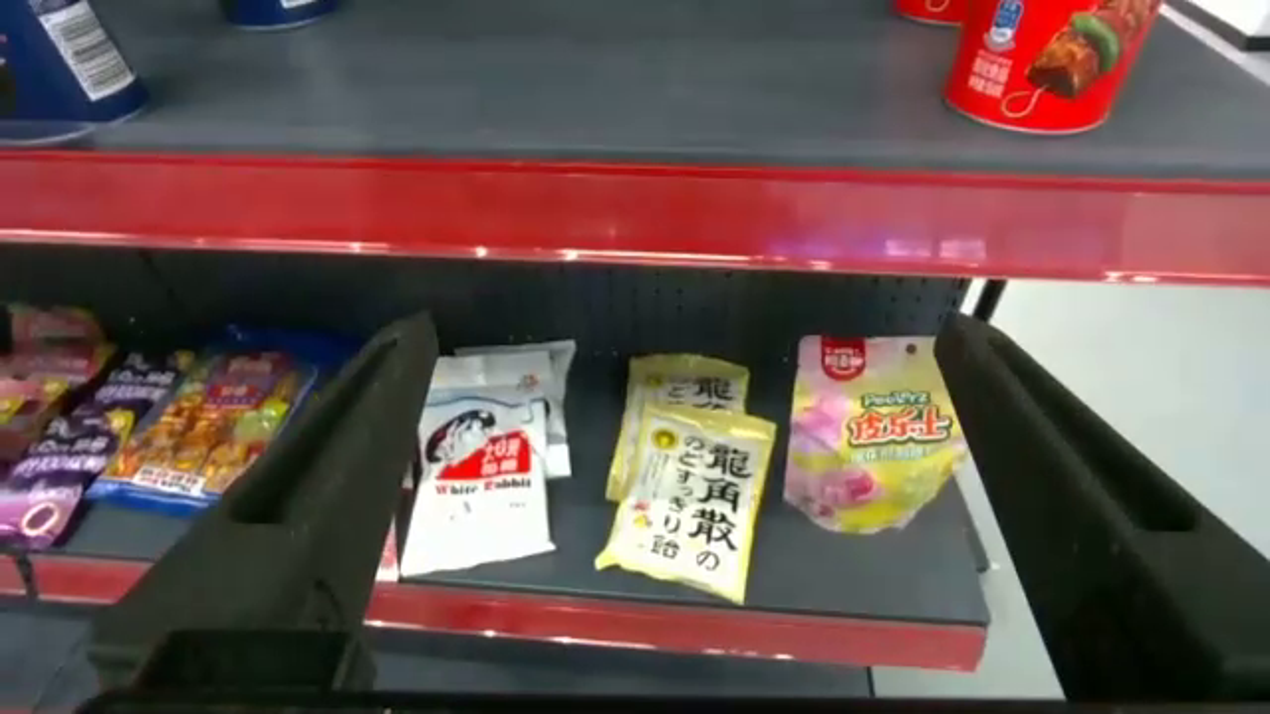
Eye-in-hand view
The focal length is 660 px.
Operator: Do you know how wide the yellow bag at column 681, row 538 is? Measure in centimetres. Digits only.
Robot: 12.0
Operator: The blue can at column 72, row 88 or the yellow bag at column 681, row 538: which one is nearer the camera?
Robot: blue can
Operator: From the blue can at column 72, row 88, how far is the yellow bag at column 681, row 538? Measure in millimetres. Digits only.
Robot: 503
